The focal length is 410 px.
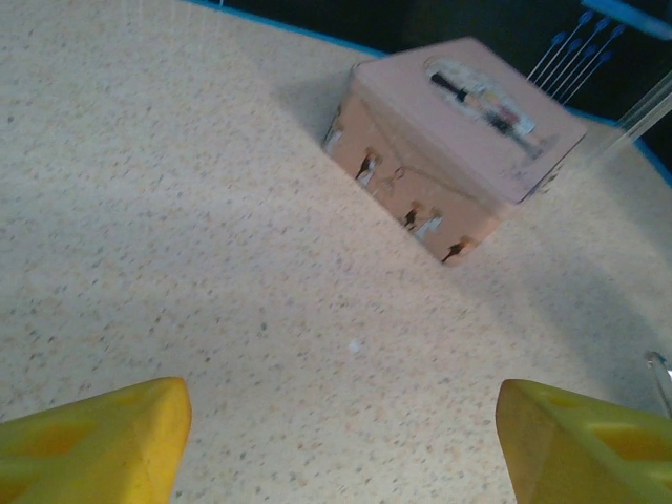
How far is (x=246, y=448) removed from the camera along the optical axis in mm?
221

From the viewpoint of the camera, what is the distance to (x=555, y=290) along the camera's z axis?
40.1 cm

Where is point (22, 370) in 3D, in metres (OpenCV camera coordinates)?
(-0.159, 0.060, 0.205)

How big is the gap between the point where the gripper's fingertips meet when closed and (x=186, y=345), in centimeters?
17.5

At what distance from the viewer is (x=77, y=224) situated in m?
0.260

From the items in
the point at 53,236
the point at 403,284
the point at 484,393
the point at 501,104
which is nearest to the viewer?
the point at 53,236

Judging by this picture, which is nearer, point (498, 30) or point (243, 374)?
point (243, 374)

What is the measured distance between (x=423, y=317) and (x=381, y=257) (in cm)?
5.9

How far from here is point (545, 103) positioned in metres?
0.448

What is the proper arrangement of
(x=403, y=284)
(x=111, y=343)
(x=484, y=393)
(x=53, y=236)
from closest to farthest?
(x=111, y=343), (x=53, y=236), (x=484, y=393), (x=403, y=284)

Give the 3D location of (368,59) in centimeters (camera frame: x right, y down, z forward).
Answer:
(4.3, -25.7, 54.5)

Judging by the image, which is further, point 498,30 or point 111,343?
point 498,30

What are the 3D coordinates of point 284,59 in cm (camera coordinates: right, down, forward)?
(-6.0, -22.1, 46.8)

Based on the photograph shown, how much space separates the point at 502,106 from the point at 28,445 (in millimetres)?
434

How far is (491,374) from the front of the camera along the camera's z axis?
1.023ft

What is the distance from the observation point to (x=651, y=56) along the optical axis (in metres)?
0.696

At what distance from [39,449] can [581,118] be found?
33.79 inches

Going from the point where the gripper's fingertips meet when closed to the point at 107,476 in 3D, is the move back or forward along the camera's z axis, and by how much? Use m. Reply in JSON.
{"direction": "back", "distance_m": 0.030}

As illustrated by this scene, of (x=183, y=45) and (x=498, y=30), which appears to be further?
(x=498, y=30)

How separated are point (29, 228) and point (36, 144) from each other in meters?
0.074

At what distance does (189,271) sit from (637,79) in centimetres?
85.5

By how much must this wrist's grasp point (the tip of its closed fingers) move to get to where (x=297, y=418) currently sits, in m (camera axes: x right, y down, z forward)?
(-0.024, 0.064, 0.147)

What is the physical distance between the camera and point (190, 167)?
32.2 cm

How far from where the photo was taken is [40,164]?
0.904ft

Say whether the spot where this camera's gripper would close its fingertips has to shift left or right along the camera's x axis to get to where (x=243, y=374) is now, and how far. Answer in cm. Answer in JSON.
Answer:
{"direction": "left", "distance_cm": 5.7}

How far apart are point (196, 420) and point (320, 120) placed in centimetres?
31.1

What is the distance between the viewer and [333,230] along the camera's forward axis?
0.339 meters
